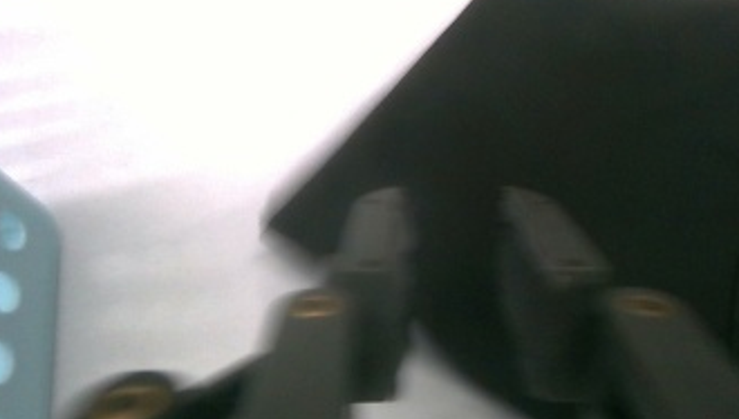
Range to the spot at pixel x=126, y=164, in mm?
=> 154 millimetres
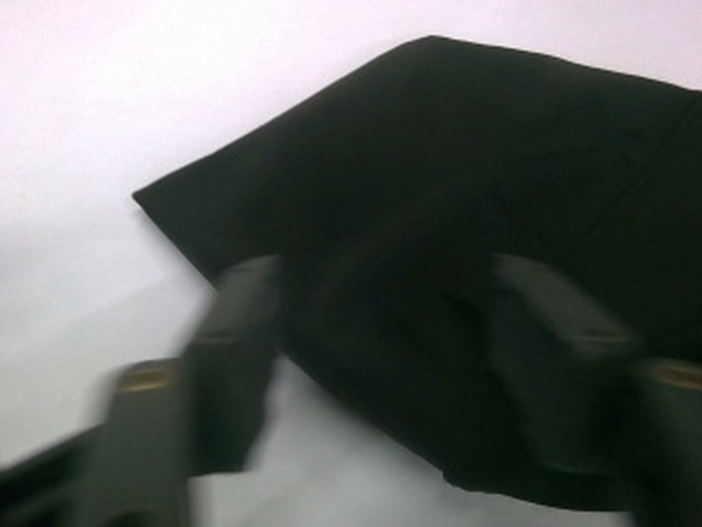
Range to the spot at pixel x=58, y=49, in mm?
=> 189 millimetres
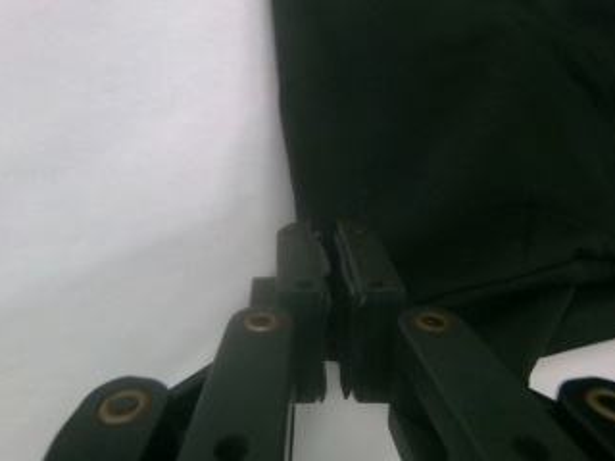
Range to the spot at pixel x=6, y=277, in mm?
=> 99 millimetres
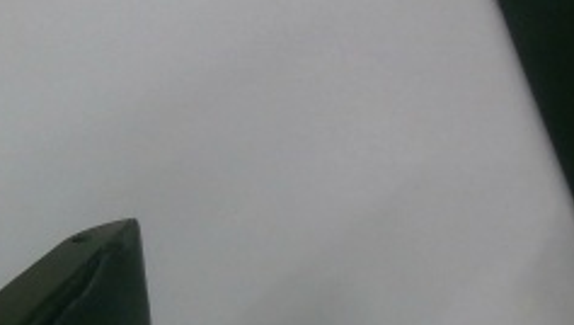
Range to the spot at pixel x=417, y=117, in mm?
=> 200 millimetres
